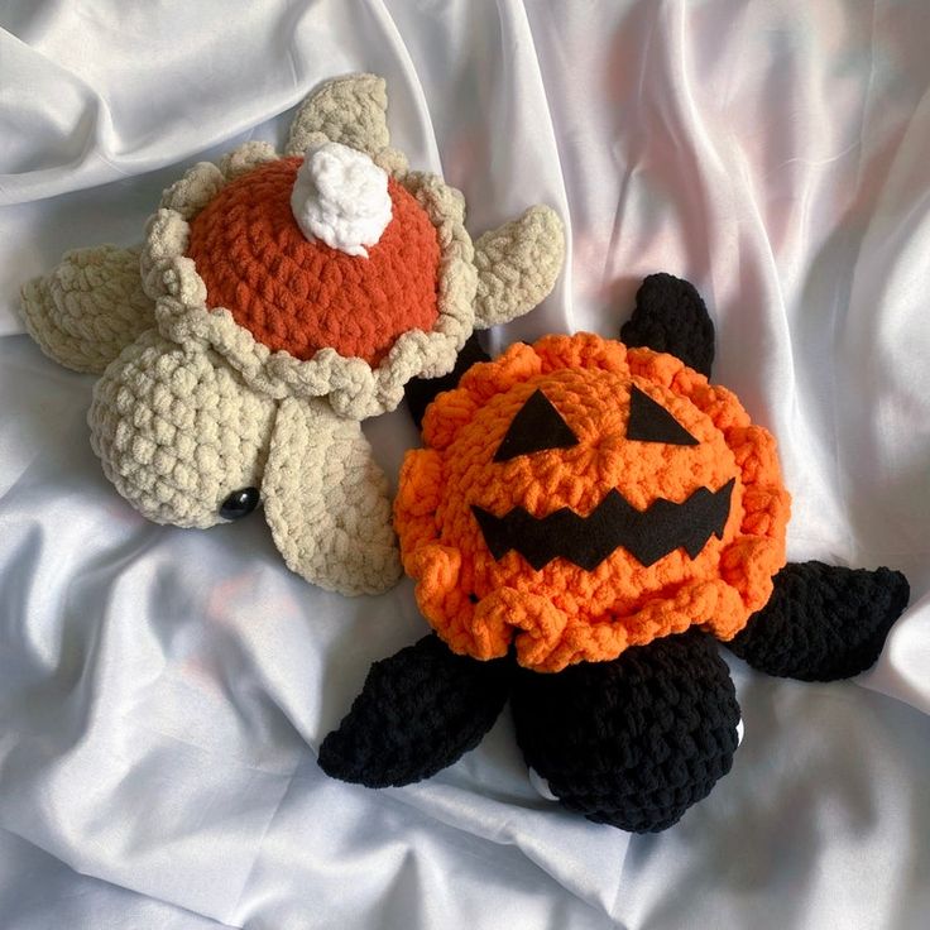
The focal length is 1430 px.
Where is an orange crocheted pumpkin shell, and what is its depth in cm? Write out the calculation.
Location: (588, 504)
Edge pixels: (394, 516), (789, 497)
Span in pixels = sqrt((789 - 394)^2 + (516 - 497)^2) = 395 px
Real span: about 16.7 cm
Depth = focal length * real span / span in pixels = 1430 * 16.7 / 395 = 60.5 cm
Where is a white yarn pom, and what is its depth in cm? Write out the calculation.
Location: (341, 199)
Edge pixels: (316, 145), (367, 257)
Span in pixels = sqrt((367 - 316)^2 + (257 - 145)^2) = 123 px
Real span: about 5.0 cm
Depth = focal length * real span / span in pixels = 1430 * 5.0 / 123 = 58.1 cm
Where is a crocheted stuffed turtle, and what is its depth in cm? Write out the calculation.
Location: (598, 573)
Edge pixels: (416, 780), (709, 320)
Span in pixels = sqrt((709 - 416)^2 + (780 - 320)^2) = 545 px
Real span: about 23.4 cm
Depth = focal length * real span / span in pixels = 1430 * 23.4 / 545 = 61.4 cm
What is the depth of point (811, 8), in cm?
69.4
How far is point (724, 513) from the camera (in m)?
0.607
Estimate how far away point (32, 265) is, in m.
0.696
